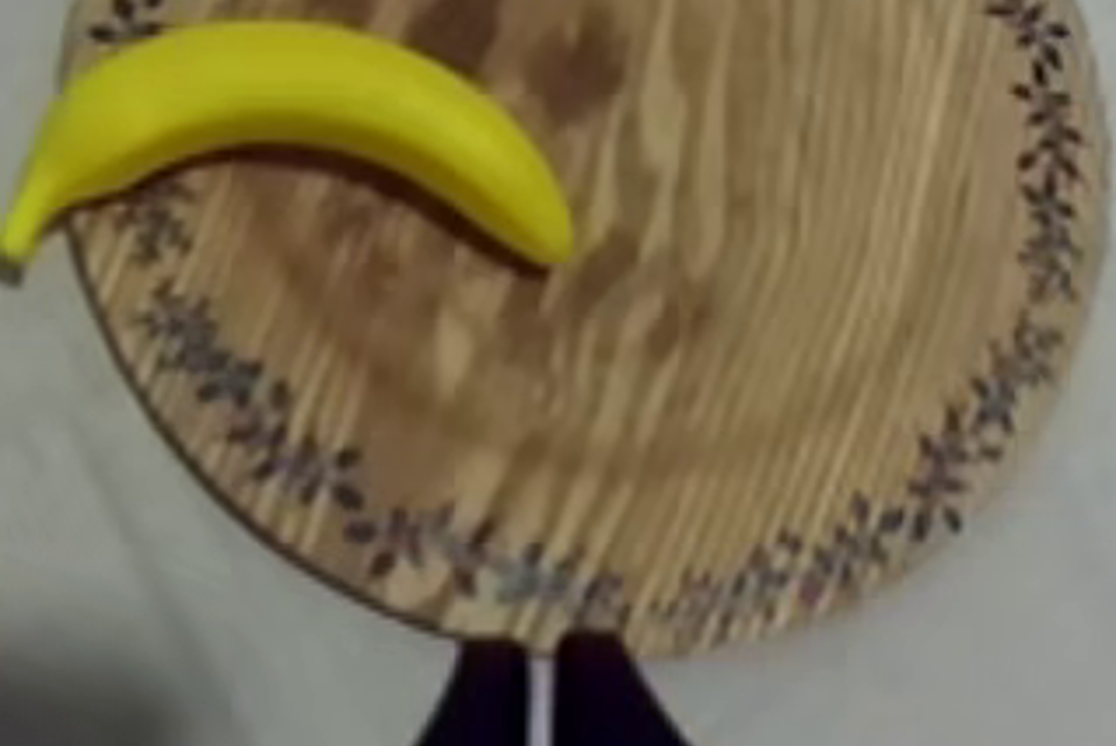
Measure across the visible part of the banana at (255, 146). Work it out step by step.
Physical size ≈ 12.2 cm
Edges: (33, 152), (530, 139)
Size in pixels = √((530 - 33)² + (152 - 139)²) = 497 px
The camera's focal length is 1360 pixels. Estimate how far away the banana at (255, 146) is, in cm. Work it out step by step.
Depth = focal length · physical size / size in pixels = 1360 · 12.2 / 497 = 33.4 cm
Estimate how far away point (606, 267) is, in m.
0.344
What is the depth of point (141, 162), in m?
0.320
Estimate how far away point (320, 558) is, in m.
0.326
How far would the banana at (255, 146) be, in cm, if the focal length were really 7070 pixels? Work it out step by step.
Depth = focal length · physical size / size in pixels = 7070 · 12.2 / 497 = 173.5 cm
